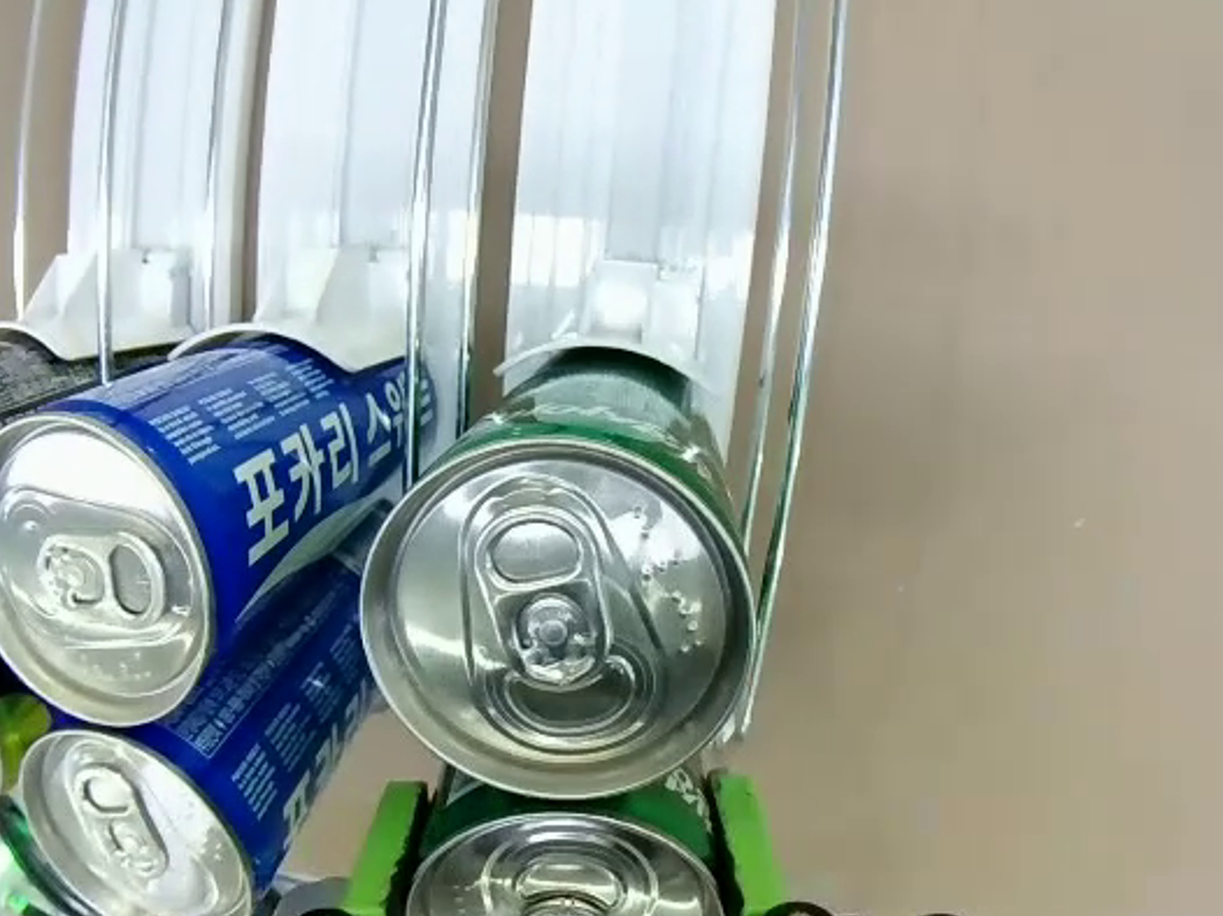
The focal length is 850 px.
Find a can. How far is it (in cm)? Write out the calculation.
Location: (573, 663)
Opposite edges: (363, 625), (736, 537)
Span in the image = √((736 − 363)² + (625 − 537)²) = 383 px
Physical span ≈ 4.9 cm
Depth = focal length × physical span / span in the image = 850 × 4.9 / 383 = 10.9 cm
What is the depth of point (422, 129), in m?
0.206
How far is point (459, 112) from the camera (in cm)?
20.6
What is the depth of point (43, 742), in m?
0.123
